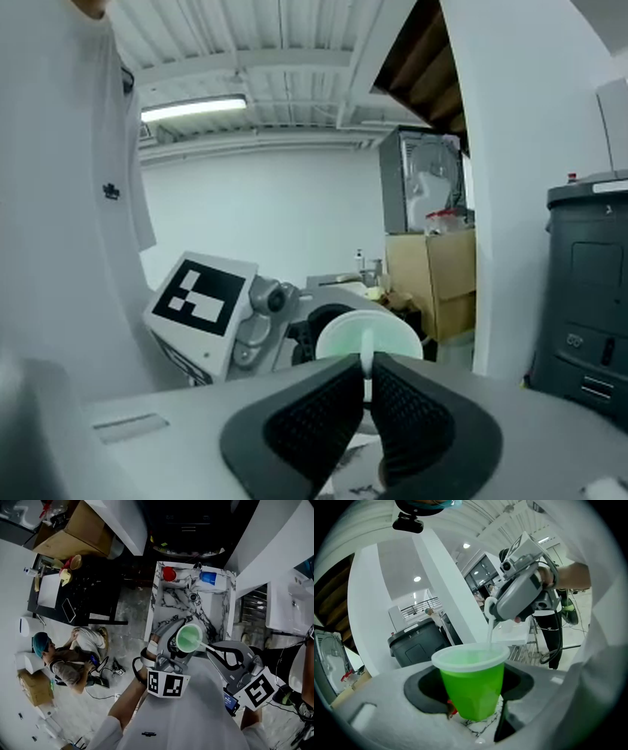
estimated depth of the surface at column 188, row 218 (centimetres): 394
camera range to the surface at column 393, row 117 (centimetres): 281
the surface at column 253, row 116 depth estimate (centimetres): 320
